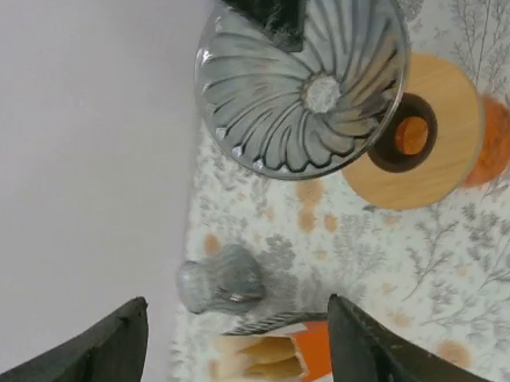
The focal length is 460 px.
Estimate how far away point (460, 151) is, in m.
0.323
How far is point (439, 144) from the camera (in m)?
0.334
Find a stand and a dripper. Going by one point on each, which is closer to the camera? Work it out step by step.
Stand: at (433, 143), depth ≈ 33.8 cm
Dripper: at (311, 79), depth ≈ 27.3 cm
Depths: 27.3 < 33.8
Closer to the camera: dripper
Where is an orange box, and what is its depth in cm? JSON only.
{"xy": [311, 352], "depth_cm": 48.8}
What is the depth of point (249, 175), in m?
0.677
